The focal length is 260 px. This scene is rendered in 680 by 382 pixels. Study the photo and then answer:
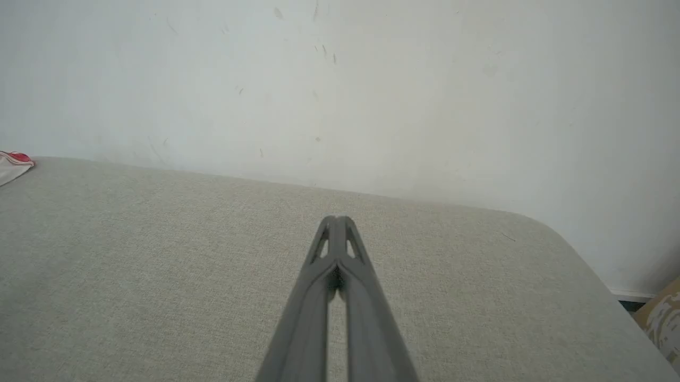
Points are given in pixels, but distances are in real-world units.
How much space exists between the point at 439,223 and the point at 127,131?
2.268 ft

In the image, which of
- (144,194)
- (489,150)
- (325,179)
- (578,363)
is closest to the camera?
(578,363)

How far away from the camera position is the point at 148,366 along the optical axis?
0.196 m

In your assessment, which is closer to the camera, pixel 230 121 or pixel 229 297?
pixel 229 297

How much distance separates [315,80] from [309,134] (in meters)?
0.106

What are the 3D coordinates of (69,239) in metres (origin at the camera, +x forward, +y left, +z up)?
(0.291, 0.309, -0.057)

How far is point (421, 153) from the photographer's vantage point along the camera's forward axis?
527 millimetres

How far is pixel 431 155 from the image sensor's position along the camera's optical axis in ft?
1.730

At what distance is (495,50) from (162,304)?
560mm

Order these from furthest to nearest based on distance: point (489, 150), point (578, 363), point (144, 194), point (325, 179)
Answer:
point (325, 179) > point (489, 150) > point (144, 194) > point (578, 363)

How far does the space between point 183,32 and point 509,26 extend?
54.7 cm

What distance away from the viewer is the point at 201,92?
518mm

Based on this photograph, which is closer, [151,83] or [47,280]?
[47,280]

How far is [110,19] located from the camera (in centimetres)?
46.2

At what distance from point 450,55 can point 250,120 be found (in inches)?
15.31

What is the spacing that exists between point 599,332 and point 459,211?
0.730ft

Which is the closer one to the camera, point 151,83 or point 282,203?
point 282,203

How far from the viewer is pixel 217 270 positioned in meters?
0.274

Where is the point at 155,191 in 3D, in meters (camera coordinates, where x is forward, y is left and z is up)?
(0.397, 0.279, -0.003)

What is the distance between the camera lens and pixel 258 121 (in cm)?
53.7

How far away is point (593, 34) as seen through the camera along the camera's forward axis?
0.382m

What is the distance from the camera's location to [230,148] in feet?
1.904

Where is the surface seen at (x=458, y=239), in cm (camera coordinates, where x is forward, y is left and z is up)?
(36.7, -16.9, -7.0)
